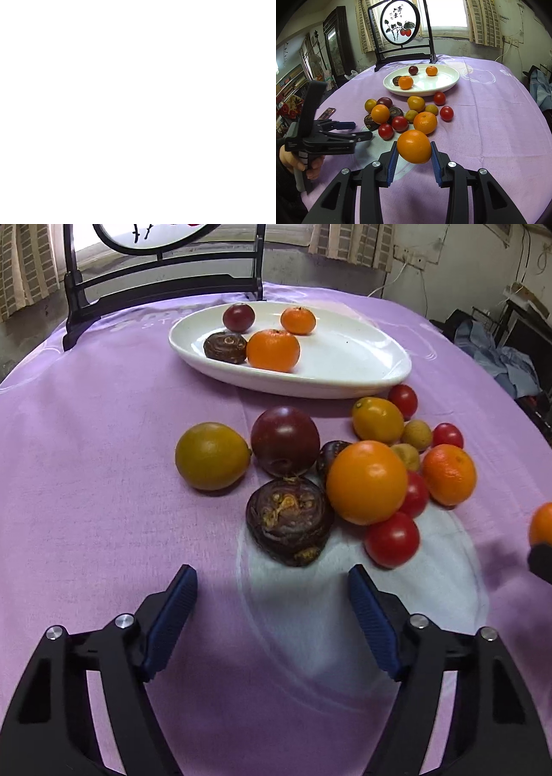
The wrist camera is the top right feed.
### How far do you reckon the surface at (449, 129) is from the plate at (449, 86)? Use cm. No need to be exact. Say it as you would aloud.
twelve centimetres

### How much greater is the camera distance to the plate at (449, 86) than to the surface at (449, 129)? Use cm. No need to be exact. Say it as you would aloud.
five centimetres

### Quick one: depth of the surface at (451, 70)? Use cm. No need to be exact. Say it as you would aloud.
thirty-five centimetres

### how far the surface at (355, 77) from the surface at (451, 70)
Use cm. No need to be exact. Say it as you would aloud.
fifty-three centimetres

### Give the depth of the surface at (371, 32) relative to the camera. Use cm. No need to be exact. Say it as you would aloud.
ninety-one centimetres

### Let me know the depth of the surface at (384, 199). Use cm. No need to be exact. Say it as you would aloud.
twelve centimetres

